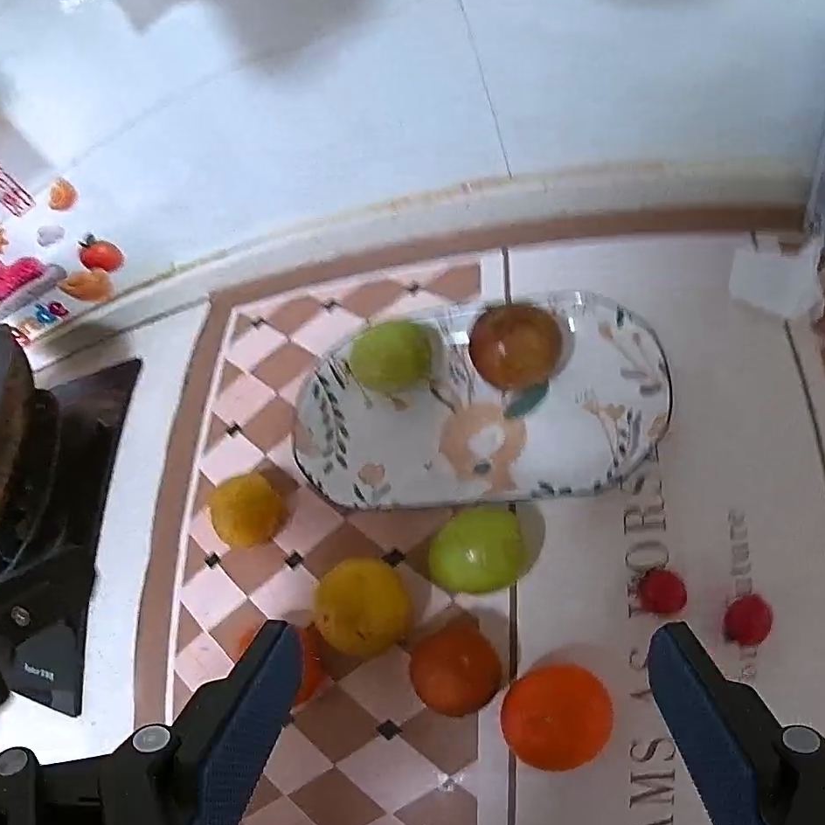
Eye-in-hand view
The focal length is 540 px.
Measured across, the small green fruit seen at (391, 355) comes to 60 millimeters.
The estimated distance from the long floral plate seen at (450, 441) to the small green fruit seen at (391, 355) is 75 millimeters.
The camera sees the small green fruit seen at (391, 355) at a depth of 369 millimeters.
